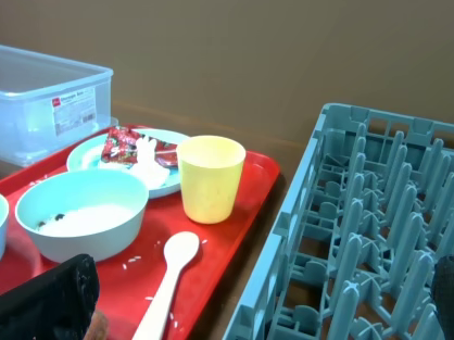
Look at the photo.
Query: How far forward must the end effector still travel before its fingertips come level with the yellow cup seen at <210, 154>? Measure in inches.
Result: about 11.8 inches
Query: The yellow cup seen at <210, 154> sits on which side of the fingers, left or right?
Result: left
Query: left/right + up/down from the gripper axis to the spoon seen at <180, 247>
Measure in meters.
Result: 0.088 meters left; 0.172 meters down
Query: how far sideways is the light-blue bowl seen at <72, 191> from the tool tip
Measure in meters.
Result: 0.213 meters left
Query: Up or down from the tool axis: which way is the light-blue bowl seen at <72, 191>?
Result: down
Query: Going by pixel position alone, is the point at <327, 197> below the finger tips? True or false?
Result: false
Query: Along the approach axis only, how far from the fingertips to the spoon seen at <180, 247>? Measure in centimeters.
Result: about 20.8 centimeters
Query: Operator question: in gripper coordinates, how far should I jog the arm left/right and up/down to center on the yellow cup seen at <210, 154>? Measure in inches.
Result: 2.7 inches left; 4.5 inches down
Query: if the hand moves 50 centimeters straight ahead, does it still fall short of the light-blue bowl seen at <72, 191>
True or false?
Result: false
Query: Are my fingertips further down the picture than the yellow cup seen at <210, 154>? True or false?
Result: true
